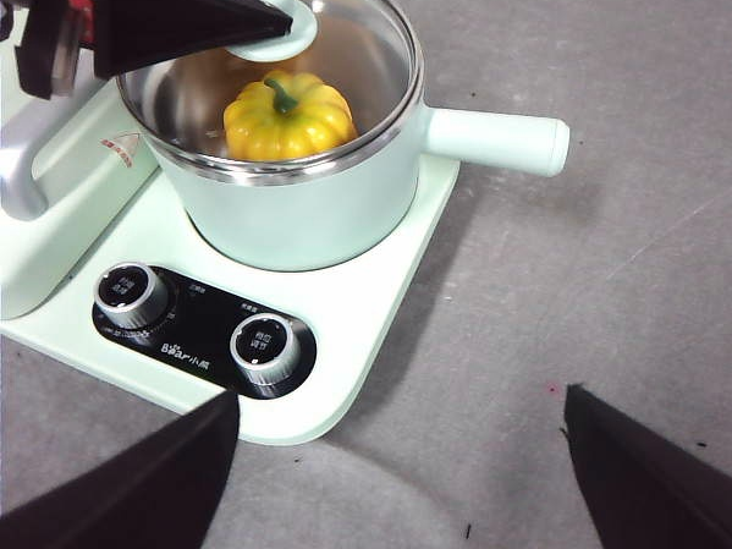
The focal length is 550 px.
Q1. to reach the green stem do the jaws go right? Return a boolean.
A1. false

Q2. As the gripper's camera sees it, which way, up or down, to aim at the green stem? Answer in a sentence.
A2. Judging by the wrist camera, the tool tip reaches alignment with the green stem by moving up.

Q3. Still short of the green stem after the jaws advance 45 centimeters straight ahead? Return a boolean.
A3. false

